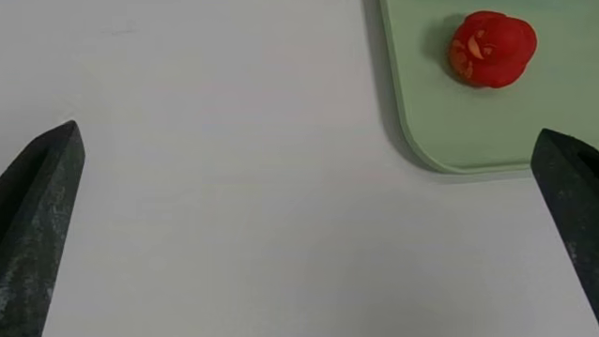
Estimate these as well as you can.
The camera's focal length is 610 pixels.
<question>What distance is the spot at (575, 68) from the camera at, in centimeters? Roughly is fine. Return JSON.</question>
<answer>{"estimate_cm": 39}</answer>
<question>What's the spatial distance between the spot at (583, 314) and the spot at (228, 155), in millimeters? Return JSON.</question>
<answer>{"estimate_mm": 224}</answer>
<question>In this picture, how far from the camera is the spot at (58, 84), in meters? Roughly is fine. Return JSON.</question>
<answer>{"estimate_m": 0.30}</answer>
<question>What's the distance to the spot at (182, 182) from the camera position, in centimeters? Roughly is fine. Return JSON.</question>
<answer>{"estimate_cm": 31}</answer>
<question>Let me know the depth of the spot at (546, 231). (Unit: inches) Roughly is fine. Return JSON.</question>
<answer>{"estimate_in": 14}</answer>
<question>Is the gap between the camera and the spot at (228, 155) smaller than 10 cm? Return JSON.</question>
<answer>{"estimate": false}</answer>
